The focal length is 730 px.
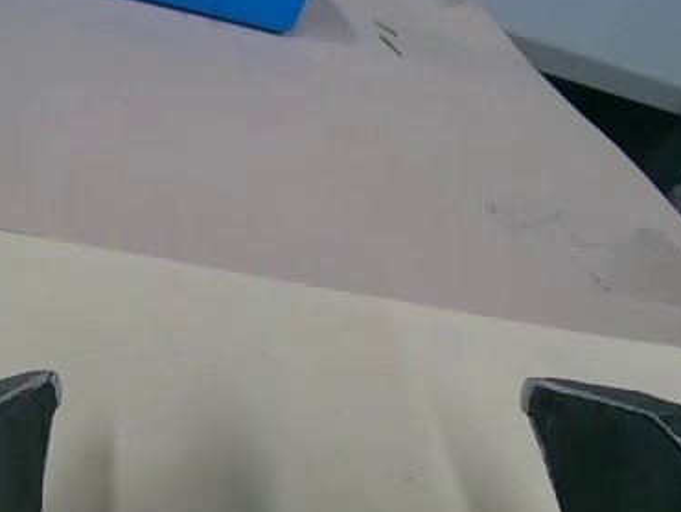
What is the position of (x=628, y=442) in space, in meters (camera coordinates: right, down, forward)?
(0.031, 0.021, 0.083)

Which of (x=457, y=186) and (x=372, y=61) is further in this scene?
(x=372, y=61)

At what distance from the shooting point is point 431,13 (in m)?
0.549

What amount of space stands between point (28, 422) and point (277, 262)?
12.5 centimetres

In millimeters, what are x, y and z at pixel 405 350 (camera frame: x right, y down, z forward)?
(17, 25, 190)

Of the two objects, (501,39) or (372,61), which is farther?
(501,39)

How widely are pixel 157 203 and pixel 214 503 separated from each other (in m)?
0.106

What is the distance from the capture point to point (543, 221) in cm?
30.9

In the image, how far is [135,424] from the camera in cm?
13.2

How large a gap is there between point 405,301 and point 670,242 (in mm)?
182

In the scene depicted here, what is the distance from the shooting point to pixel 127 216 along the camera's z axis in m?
0.195

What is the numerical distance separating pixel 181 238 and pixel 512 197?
6.64 inches

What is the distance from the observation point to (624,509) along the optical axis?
0.083 m

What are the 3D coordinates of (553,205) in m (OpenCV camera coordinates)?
(0.090, -0.021, 0.329)

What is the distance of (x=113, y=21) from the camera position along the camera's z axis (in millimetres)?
314

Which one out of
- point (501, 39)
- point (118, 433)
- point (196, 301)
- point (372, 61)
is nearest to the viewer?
point (118, 433)

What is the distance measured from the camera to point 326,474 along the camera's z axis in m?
0.141

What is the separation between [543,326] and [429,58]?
257 millimetres

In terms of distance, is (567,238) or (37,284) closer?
(37,284)

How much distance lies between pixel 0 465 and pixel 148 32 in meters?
0.277

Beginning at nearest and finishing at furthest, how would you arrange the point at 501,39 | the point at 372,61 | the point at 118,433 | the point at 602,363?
the point at 118,433, the point at 602,363, the point at 372,61, the point at 501,39

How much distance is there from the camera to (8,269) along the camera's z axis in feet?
0.514

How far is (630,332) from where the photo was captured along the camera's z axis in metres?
0.257
